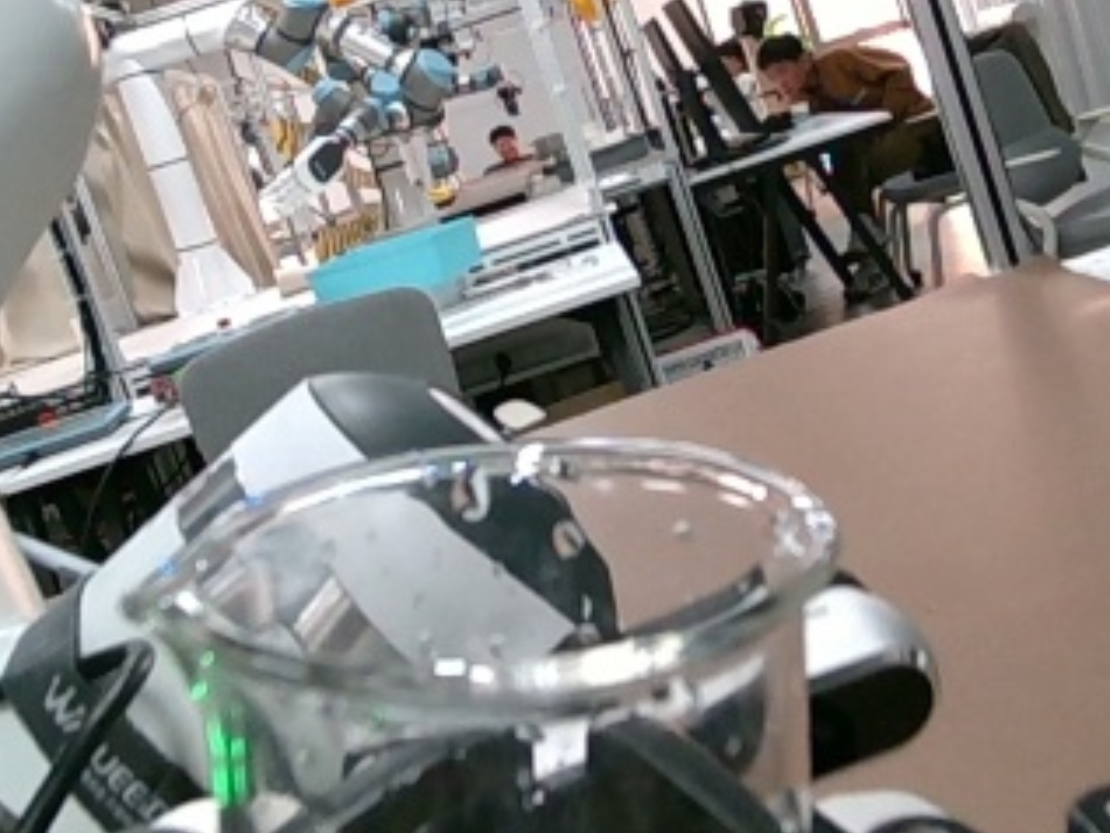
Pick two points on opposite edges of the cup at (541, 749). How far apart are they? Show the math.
Real span ≈ 4.7 cm
Edge pixels: (211, 749), (807, 749)
Apparent span = 807 - 211 = 596 px
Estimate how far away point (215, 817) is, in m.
0.11
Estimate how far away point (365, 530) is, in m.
0.13
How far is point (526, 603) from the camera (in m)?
0.13
